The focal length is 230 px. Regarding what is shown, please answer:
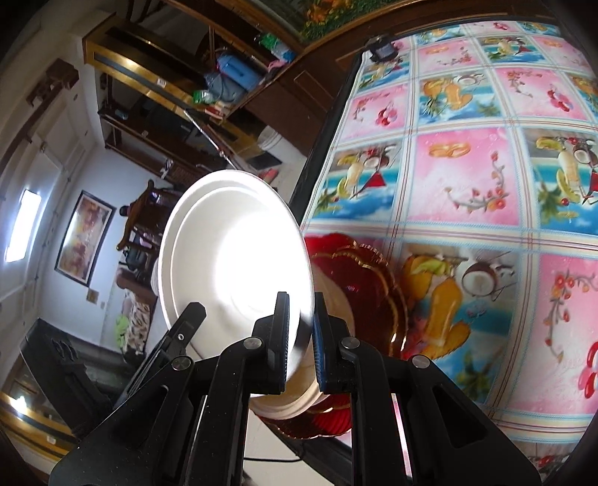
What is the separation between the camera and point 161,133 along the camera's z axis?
290.4 centimetres

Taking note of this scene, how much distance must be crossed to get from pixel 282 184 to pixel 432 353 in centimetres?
194.0

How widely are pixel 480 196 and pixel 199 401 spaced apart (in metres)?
0.26

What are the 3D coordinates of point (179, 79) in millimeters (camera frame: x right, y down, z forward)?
(-1027, -1455, 1446)

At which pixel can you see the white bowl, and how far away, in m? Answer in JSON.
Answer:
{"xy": [232, 276], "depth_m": 0.192}

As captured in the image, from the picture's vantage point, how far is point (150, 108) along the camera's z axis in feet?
9.16

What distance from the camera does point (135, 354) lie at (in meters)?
3.26

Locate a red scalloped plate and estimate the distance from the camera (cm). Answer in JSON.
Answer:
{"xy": [365, 283], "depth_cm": 20.1}

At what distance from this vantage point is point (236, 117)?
180.3cm

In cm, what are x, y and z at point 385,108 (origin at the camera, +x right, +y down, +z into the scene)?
(14.7, -22.3, 31.1)

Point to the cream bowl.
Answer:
(290,403)

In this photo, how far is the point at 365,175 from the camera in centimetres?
29.1

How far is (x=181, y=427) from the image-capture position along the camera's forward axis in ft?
0.15

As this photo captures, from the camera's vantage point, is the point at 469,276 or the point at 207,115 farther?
the point at 207,115

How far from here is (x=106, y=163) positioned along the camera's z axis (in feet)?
10.71

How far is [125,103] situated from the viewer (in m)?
2.39

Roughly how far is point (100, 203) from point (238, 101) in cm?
395.6

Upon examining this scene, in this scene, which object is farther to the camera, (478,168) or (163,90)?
(163,90)

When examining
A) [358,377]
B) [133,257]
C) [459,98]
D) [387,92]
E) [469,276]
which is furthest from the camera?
[133,257]

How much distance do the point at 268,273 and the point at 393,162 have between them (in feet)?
0.70
